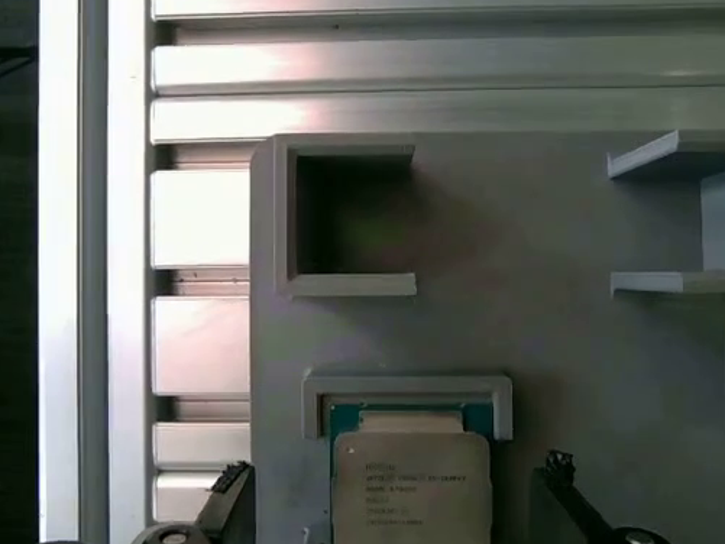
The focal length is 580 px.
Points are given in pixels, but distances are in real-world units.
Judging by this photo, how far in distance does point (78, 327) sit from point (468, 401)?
12.3 centimetres

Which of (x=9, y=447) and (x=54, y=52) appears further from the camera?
(x=9, y=447)

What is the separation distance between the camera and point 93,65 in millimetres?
180

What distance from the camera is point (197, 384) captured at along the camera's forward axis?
0.591 feet

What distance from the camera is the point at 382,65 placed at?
178 mm

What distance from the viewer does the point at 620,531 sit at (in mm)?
112

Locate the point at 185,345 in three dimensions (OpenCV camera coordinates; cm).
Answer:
(-5.5, 2.3, 18.0)

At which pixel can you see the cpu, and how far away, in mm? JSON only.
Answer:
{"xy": [411, 505], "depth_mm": 156}

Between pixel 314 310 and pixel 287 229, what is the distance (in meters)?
0.04

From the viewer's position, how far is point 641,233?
0.17 m

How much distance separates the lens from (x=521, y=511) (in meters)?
0.17

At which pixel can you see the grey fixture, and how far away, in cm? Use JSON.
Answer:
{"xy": [576, 375], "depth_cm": 17.1}

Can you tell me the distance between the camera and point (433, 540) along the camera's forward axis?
15.6 centimetres

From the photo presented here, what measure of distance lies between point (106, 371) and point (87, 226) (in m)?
0.05

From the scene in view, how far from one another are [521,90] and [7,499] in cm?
116.6

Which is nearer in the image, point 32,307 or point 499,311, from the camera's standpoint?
point 499,311

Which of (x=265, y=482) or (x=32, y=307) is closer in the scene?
(x=265, y=482)

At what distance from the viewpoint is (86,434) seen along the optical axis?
183 mm

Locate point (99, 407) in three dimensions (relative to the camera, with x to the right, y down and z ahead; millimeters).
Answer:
(-85, 43, 184)
